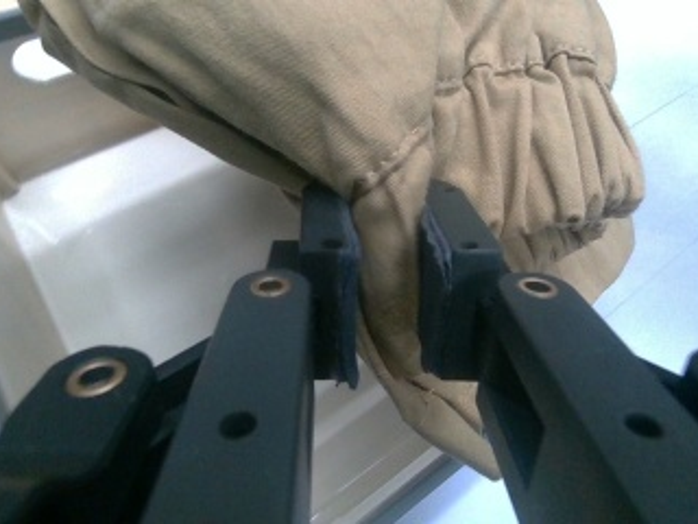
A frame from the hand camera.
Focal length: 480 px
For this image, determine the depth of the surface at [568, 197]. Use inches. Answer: 4.5in or so.
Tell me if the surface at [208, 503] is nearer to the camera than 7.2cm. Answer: Yep.
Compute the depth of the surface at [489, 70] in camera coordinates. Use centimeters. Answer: I'd estimate 11.5cm.
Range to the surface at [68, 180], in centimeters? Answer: That's 27.3cm.
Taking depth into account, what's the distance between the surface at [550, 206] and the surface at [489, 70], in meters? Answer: approx 0.036m
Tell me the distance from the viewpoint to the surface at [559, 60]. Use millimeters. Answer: The depth is 122mm.
